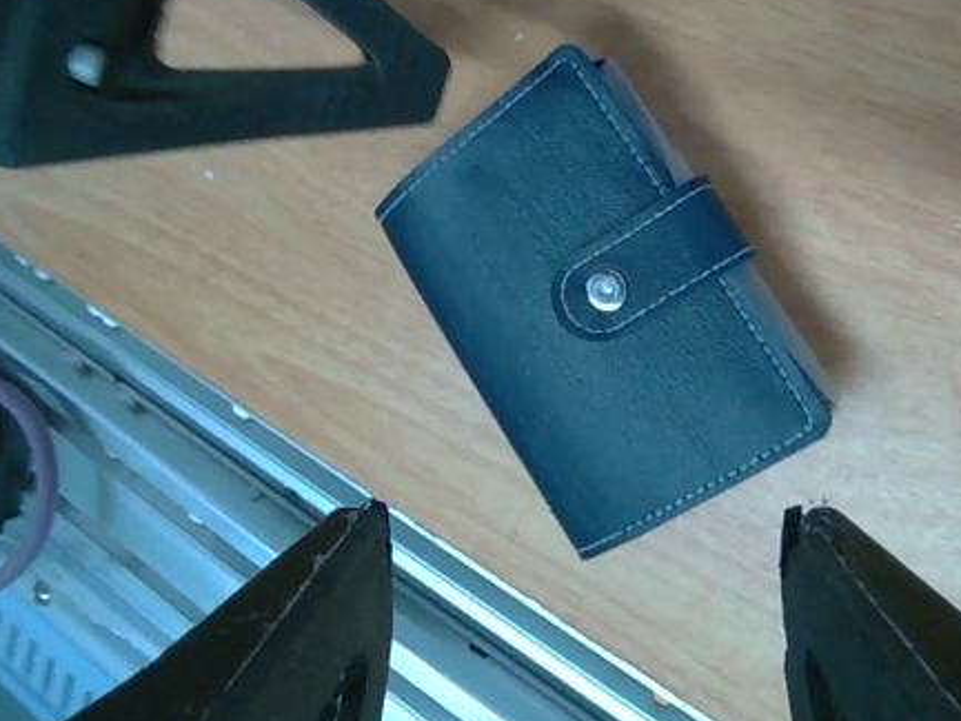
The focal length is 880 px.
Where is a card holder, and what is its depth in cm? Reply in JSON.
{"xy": [582, 271], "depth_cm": 19.8}
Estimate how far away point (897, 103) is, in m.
0.189
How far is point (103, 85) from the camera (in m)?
0.147
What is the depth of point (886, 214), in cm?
19.3
